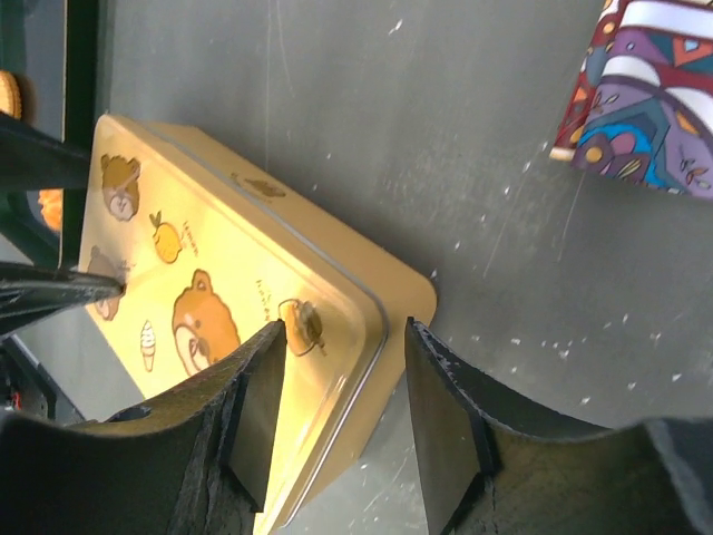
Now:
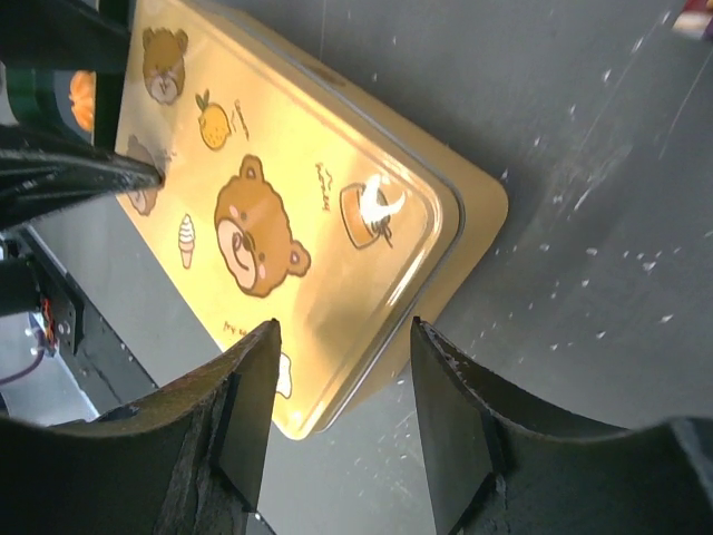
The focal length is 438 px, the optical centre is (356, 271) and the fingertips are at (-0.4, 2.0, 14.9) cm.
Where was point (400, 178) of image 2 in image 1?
[327, 295]
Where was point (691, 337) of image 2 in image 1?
[607, 416]
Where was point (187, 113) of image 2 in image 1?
[143, 229]
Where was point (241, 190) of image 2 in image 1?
[193, 300]
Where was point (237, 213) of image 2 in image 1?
[192, 321]
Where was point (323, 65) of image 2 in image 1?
[268, 176]
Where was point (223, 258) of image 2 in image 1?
[181, 362]
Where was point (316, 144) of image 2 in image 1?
[255, 262]
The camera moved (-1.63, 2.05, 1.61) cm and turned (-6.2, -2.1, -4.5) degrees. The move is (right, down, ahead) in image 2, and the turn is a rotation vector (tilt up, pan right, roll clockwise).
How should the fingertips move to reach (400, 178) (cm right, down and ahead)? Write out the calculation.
Same point in image 1: (327, 295)
Lens distortion: small
Corrected for the turn = (327, 295) rotated by (6.2, 2.1, 4.5) degrees = (343, 246)
Parallax in y = 246 - 178 = 68 px
Pixels from centre = 246 - 271 = -25 px
Depth = (focal length * move down - pixels from centre * move ahead) / parallax = (438 * 2.05 - (-25) * 1.61) / 68 = (897.9 - (-40.25)) / 68 = 938.15 / 68 = 13.8 cm
Right of the camera = (x - centre x) * depth / focal length = (400 - 356) * 13.8 / 438 = 1.4 cm
Down from the camera = (y - centre y) * depth / focal length = (178 - 271) * 13.8 / 438 = -2.9 cm
From the fingertips = (right, down, depth) - fingertips = (1.4, -2.9, 13.8) - (-0.4, 2.0, 14.9) = (1.8, -4.9, -1.1) cm
Would closing now pinch that exact spot? no
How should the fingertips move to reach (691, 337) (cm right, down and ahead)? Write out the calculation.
Same point in image 1: (607, 416)
Lens distortion: small
Corrected for the turn = (607, 416) rotated by (6.2, 2.1, 4.5) degrees = (610, 387)
Parallax in x = 610 - 691 = -81 px
Pixels from centre = 610 - 356 = 254 px
Depth = (focal length * move right - pixels from centre * move ahead) / parallax = (438 * (-1.63) - 254 * 1.61) / (-81) = (-713.94 - 408.94) / (-81) = -1122.88 / (-81) = 13.9 cm
Right of the camera = (x - centre x) * depth / focal length = (691 - 356) * 13.9 / 438 = 10.6 cm
Down from the camera = (y - centre y) * depth / focal length = (337 - 271) * 13.9 / 438 = 2.1 cm
From the fingertips = (right, down, depth) - fingertips = (10.6, 2.1, 13.9) - (-0.4, 2.0, 14.9) = (11.0, 0.1, -1.0) cm
Would closing now pinch that exact spot? no
